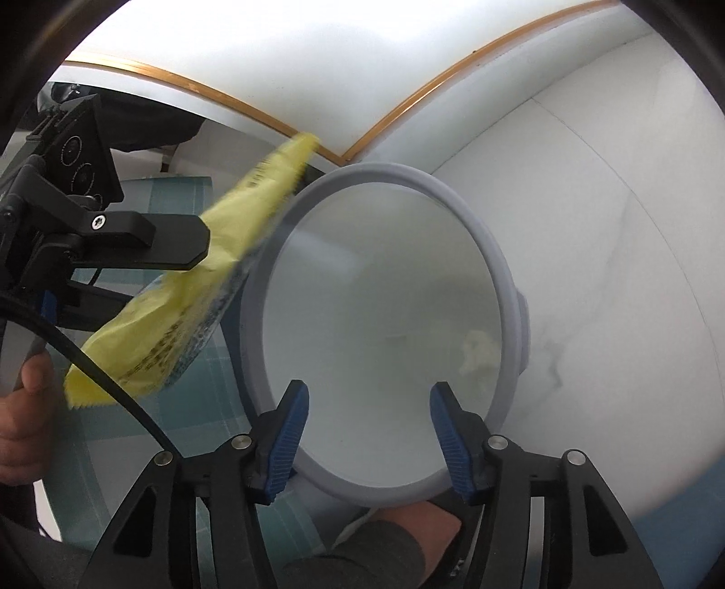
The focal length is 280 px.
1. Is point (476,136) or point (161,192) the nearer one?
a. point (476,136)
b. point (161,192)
b.
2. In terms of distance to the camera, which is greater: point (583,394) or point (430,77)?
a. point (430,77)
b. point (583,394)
b.
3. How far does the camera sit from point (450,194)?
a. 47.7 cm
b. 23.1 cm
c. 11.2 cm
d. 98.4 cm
c.
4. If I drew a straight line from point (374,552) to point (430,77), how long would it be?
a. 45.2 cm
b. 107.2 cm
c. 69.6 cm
a.
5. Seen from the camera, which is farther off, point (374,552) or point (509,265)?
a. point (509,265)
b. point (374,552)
a.
